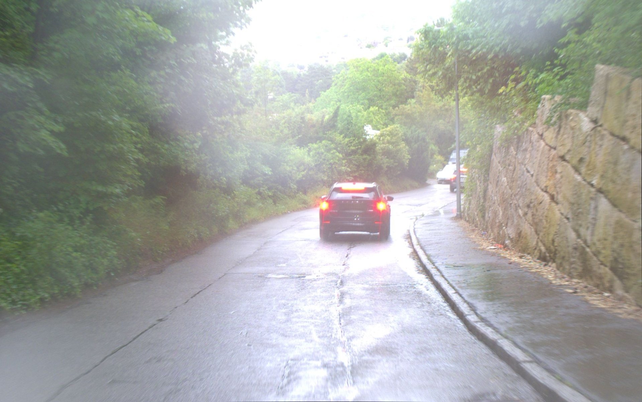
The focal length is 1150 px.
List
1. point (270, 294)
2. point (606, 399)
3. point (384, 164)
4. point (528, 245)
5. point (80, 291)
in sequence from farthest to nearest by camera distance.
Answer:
1. point (384, 164)
2. point (528, 245)
3. point (270, 294)
4. point (80, 291)
5. point (606, 399)

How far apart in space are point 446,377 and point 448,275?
800cm

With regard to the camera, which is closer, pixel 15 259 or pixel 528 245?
pixel 15 259

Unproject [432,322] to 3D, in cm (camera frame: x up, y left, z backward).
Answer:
(-137, -125, -1263)

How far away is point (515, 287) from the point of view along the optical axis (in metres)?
14.5

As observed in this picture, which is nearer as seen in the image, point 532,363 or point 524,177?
point 532,363

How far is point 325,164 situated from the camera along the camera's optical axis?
187ft

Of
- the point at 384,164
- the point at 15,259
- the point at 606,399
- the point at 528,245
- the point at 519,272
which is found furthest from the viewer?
the point at 384,164

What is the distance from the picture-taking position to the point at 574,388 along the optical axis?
783 centimetres

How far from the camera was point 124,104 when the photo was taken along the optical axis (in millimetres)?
21083

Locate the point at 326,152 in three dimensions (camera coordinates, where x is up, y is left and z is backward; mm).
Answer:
(2187, -359, -56894)

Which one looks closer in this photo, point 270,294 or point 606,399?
point 606,399

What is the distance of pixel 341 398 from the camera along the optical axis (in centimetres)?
833

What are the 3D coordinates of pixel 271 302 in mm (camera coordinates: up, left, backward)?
(-1320, 598, -14426)

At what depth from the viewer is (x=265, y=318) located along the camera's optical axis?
12748 mm

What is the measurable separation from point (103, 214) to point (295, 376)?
10193 mm

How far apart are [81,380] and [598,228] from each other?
754cm

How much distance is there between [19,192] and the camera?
554 inches

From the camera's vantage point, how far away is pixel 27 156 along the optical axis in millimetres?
15389

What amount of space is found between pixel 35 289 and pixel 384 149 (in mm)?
50603

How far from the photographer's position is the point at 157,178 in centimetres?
2341

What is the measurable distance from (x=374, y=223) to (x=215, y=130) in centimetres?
486

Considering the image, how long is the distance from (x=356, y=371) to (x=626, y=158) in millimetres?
5182
